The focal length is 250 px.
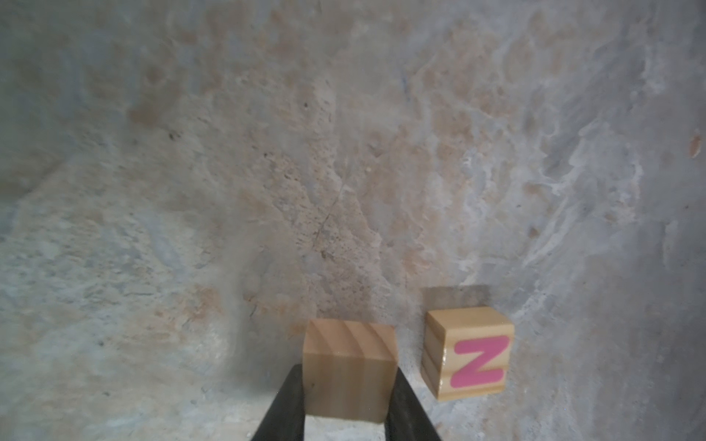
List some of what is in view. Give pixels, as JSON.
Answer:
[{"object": "plain wood cube", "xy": [349, 344]}]

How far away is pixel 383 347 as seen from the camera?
0.078m

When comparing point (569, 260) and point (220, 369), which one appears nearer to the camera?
point (220, 369)

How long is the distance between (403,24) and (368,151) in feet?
0.130

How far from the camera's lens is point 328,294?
0.309 ft

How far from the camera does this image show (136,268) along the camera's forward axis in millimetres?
81

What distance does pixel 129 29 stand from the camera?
69 millimetres

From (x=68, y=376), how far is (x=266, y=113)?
10.6 centimetres

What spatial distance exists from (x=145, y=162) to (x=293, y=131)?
46 millimetres

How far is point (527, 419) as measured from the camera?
12.8 centimetres

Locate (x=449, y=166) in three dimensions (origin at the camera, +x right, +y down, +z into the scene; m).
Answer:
(0.041, -0.024, 0.093)

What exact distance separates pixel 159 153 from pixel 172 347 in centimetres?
6.2

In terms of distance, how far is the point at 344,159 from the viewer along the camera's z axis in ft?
0.282

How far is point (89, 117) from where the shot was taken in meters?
0.071

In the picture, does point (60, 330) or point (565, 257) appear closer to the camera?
point (60, 330)

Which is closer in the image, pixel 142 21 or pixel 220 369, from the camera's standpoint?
pixel 142 21

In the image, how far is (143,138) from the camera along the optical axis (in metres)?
0.074

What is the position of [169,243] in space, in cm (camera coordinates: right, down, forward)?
(-5.6, 0.3, 8.1)
